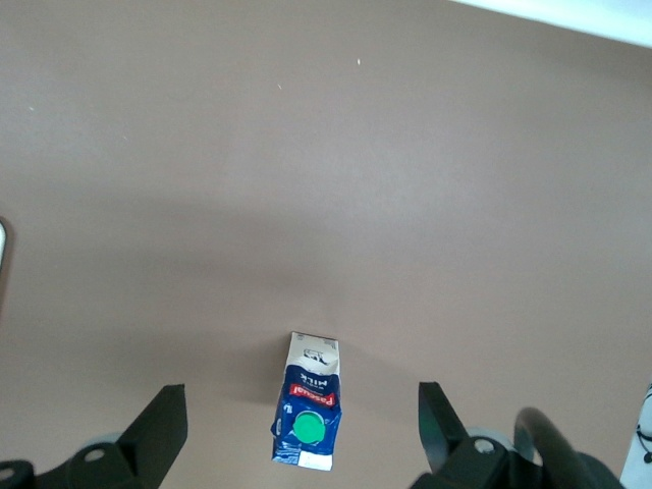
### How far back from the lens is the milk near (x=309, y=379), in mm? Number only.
494

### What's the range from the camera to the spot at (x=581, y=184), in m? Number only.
0.614

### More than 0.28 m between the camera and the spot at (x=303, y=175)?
yes

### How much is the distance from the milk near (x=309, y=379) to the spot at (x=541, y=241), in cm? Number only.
42.3

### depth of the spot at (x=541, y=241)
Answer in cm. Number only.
62.4

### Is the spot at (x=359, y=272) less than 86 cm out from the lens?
yes

